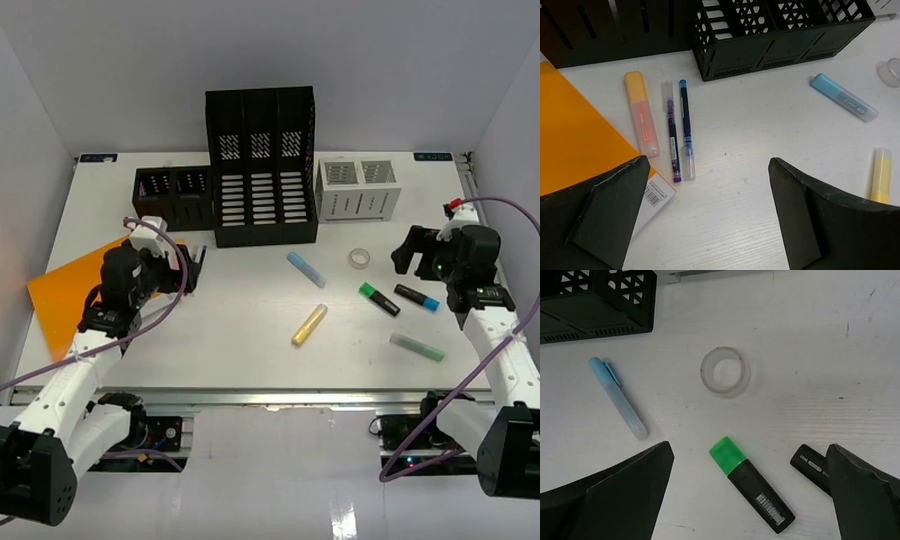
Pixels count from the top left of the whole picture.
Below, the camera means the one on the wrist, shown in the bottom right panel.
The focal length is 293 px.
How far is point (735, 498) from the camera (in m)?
0.295
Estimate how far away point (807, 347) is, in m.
0.298
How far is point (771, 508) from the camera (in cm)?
27.1
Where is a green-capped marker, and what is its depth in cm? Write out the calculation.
Position in the image: (750, 497)
Edge pixels: (717, 443), (786, 527)
Span in the image = √((786 - 717)² + (527 - 443)²) = 109 px
Real span ≈ 10.4 cm
Distance from the camera = focal length × real span / span in the image = 293 × 10.4 / 109 = 28.0 cm
